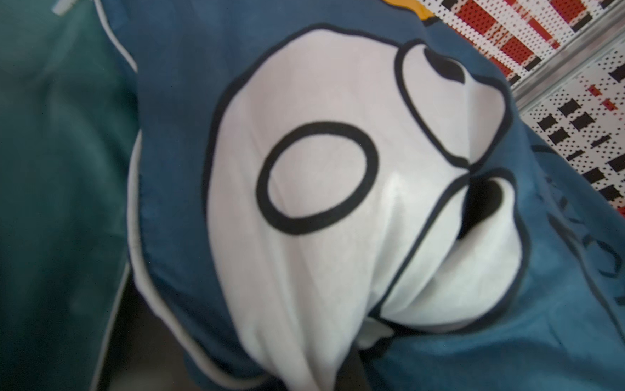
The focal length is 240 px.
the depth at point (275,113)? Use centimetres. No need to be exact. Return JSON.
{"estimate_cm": 7}
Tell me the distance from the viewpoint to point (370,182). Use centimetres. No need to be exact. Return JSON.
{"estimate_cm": 6}
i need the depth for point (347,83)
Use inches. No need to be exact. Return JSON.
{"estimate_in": 3}
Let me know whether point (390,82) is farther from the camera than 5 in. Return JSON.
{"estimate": false}
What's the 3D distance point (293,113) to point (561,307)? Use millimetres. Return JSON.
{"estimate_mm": 96}
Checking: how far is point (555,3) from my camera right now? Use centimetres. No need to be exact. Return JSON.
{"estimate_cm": 31}
